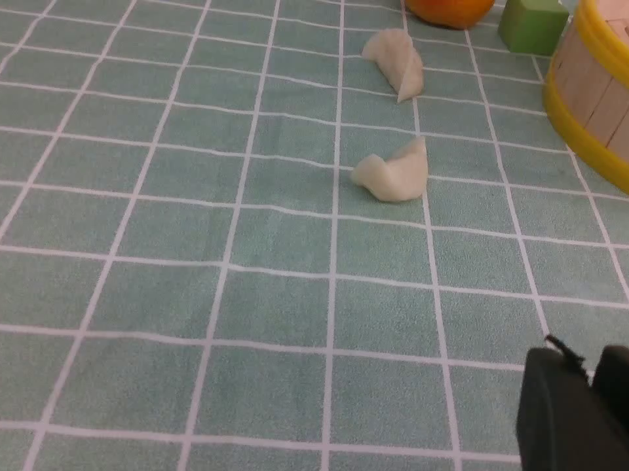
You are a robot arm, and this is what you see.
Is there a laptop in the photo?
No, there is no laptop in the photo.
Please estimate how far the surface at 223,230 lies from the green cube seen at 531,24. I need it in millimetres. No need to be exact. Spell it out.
two hundred eighty-four millimetres
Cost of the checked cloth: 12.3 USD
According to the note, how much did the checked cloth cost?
12.3 USD
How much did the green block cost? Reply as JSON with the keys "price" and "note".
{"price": null, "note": "The photo doesn't show what the green block cost."}
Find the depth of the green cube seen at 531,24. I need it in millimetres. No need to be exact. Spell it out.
four hundred seventeen millimetres
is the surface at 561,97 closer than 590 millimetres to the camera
yep
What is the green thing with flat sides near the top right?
A green block
